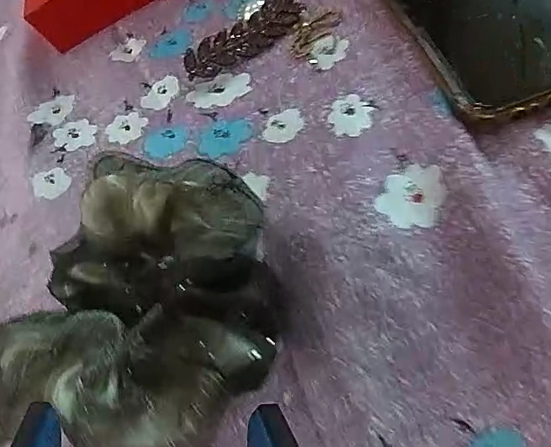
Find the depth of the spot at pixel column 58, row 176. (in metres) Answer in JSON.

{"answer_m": 0.233}

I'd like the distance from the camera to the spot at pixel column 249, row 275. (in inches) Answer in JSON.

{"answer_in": 5.4}

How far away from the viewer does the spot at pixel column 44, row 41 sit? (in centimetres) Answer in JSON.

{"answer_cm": 29.2}

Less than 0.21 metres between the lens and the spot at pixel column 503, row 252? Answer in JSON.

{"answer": true}

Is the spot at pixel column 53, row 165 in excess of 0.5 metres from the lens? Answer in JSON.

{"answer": false}

